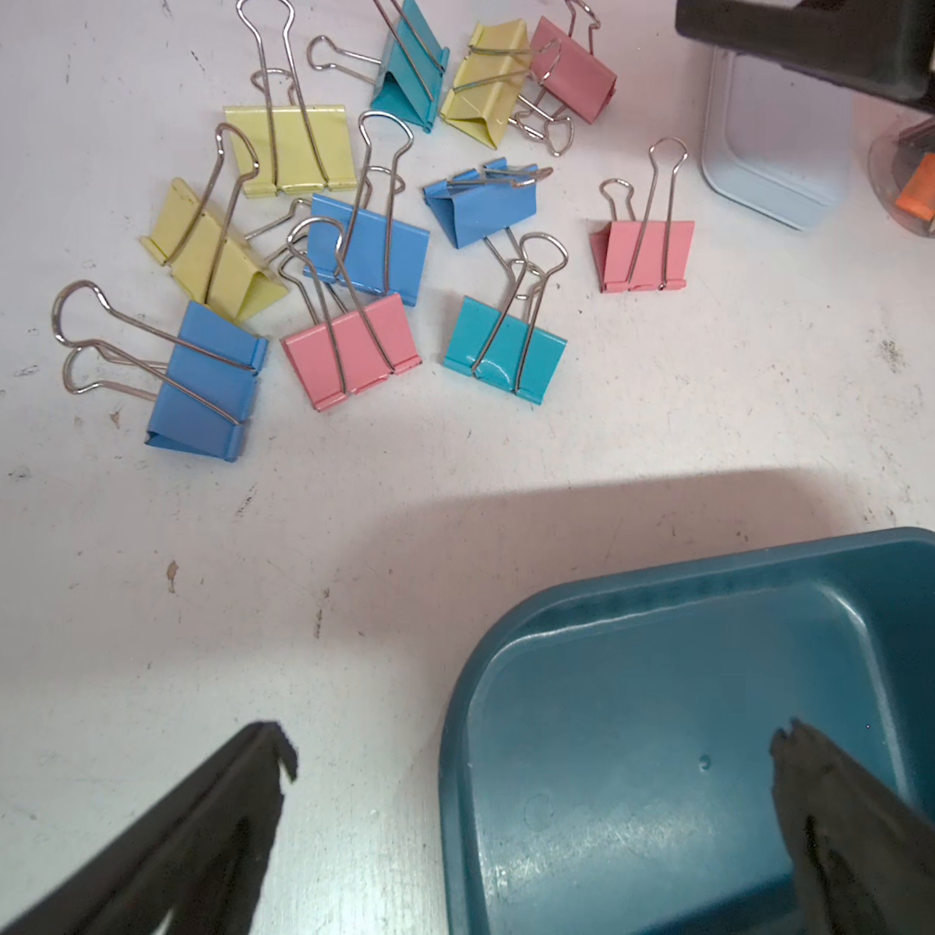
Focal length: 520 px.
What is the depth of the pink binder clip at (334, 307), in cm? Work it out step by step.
True span ≈ 8.3 cm
Edges: (295, 226), (372, 385)
Apparent span = √((372 - 295)² + (385 - 226)²) = 177 px
Depth = focal length × true span / apparent span = 520 × 8.3 / 177 = 24.4 cm
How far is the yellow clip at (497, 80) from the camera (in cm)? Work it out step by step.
True span ≈ 3.4 cm
Edges: (461, 64), (520, 90)
Apparent span = √((520 - 461)² + (90 - 64)²) = 64 px
Depth = focal length × true span / apparent span = 520 × 3.4 / 64 = 27.6 cm
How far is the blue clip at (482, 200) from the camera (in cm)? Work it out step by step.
True span ≈ 6.3 cm
Edges: (438, 220), (551, 170)
Apparent span = √((551 - 438)² + (220 - 170)²) = 124 px
Depth = focal length × true span / apparent span = 520 × 6.3 / 124 = 26.4 cm
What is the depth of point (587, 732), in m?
0.220
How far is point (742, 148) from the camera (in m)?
0.302
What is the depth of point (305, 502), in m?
0.218
